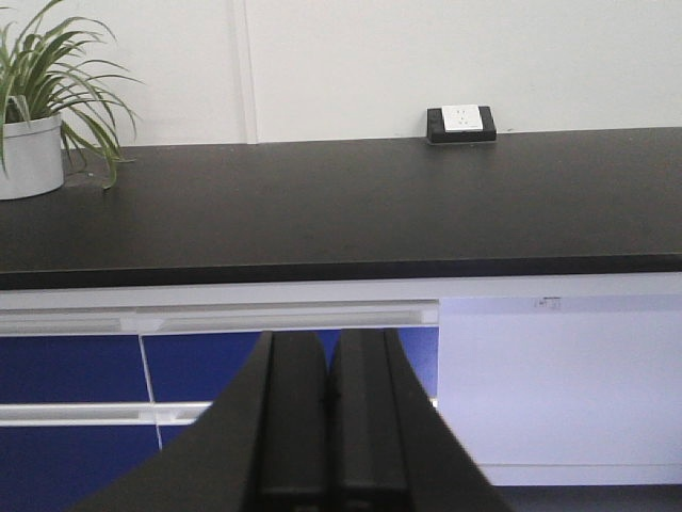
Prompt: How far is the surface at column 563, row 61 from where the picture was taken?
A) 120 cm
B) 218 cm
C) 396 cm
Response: A

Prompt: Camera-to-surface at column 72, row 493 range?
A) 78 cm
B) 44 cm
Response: A

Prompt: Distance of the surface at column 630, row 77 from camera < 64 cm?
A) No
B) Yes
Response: A

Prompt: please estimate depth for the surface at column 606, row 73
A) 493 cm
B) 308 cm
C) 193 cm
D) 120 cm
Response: D

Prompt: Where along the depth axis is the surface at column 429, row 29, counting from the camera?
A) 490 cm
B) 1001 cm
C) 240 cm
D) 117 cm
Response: D

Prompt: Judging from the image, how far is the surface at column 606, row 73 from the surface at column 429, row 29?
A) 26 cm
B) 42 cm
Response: B

